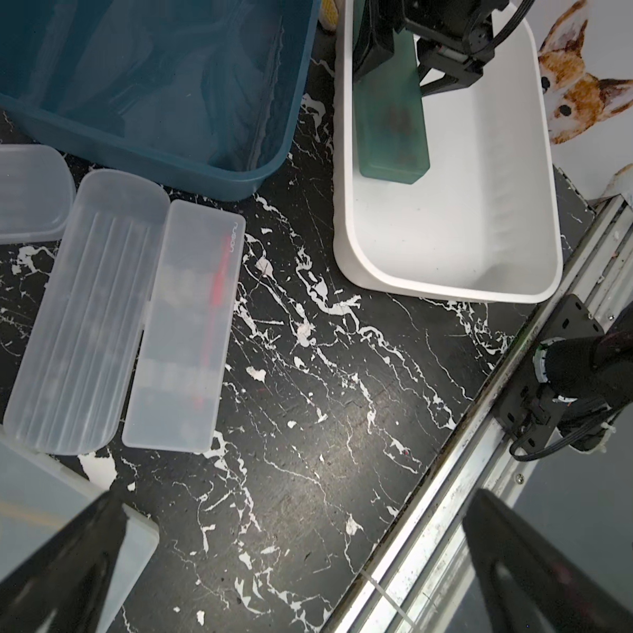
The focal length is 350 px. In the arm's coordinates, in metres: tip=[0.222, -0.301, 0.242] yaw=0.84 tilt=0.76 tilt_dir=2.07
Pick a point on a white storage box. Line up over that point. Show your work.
White storage box: pixel (450, 236)
Spot straight below the gripper: (219, 435)
Offset right in the picture ≈ 0.255 m
Offset up in the picture ≈ 0.202 m
Picture right, in the arm's axes = (cos(yaw), sin(yaw)) = (cos(0.84), sin(0.84)) = (0.667, 0.745)
Picture up, in the arm's axes = (-sin(yaw), cos(yaw)) = (-0.745, 0.667)
Move = offset right × picture right + offset up × picture up = 0.255 × (0.667, 0.745) + 0.202 × (-0.745, 0.667) = (0.020, 0.325) m
Goal = tip + move = (0.222, -0.301) + (0.020, 0.325) = (0.242, 0.024) m
Distance to move = √(0.020² + 0.325²) = 0.326 m
Already lined up (within 0.02 m)? 0.326 ≥ 0.02, so no
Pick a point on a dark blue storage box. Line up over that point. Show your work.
Dark blue storage box: pixel (132, 82)
Spot straight below the gripper: (219, 435)
Offset right in the picture ≈ -0.097 m
Offset up in the picture ≈ 0.305 m
Picture right, in the arm's axes = (cos(yaw), sin(yaw)) = (cos(0.84), sin(0.84)) = (0.667, 0.745)
Picture up, in the arm's axes = (-sin(yaw), cos(yaw)) = (-0.745, 0.667)
Move = offset right × picture right + offset up × picture up = -0.097 × (0.667, 0.745) + 0.305 × (-0.745, 0.667) = (-0.292, 0.131) m
Goal = tip + move = (0.222, -0.301) + (-0.292, 0.131) = (-0.070, -0.170) m
Distance to move = √((-0.292)² + 0.131²) = 0.320 m
Already lined up (within 0.02 m)? 0.320 ≥ 0.02, so no
